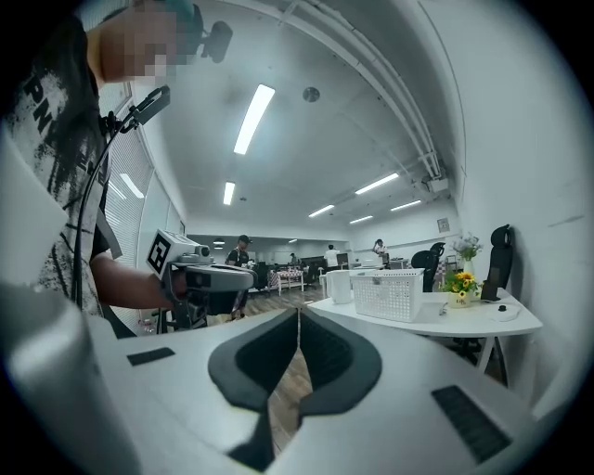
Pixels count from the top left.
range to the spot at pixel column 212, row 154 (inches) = 108
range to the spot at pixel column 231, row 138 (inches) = 96
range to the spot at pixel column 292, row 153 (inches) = 124
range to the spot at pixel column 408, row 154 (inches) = 111
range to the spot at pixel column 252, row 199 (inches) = 209
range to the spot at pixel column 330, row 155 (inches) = 128
